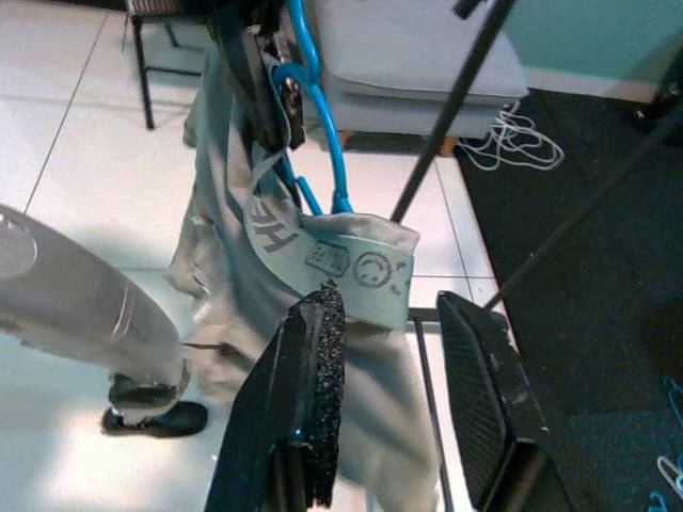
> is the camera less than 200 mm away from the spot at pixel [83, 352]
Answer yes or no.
No.
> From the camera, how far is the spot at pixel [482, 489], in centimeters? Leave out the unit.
7.7
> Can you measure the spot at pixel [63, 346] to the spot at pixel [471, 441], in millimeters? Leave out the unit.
395
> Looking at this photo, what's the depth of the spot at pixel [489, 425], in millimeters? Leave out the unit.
75
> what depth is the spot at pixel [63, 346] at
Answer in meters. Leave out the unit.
0.371
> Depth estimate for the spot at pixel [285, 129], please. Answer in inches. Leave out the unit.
7.7
